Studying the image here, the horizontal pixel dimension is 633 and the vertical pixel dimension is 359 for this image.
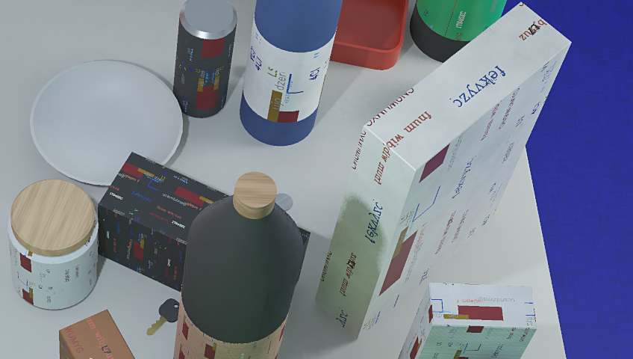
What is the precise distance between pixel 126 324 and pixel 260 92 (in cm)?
25.1

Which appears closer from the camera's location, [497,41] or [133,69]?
[497,41]

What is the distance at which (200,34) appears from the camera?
1.334m

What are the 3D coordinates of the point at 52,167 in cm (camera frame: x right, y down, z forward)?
(-25.0, -1.1, 139.1)

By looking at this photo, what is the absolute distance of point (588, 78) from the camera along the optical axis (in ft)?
7.945

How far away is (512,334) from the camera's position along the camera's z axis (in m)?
1.193

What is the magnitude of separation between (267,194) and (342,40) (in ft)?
1.666

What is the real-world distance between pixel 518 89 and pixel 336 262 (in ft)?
0.763

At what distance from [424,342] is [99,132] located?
0.408m

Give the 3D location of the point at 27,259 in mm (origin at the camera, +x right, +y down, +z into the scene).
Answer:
(-244, 67, 1239)

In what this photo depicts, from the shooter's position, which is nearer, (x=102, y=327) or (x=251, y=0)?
(x=102, y=327)

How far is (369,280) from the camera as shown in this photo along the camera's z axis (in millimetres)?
1252

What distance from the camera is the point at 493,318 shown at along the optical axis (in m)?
1.185

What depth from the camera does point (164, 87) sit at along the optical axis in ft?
4.669

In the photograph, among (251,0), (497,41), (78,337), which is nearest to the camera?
(78,337)

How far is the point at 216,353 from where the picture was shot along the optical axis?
116.3 cm

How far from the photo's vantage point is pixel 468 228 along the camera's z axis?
4.492ft
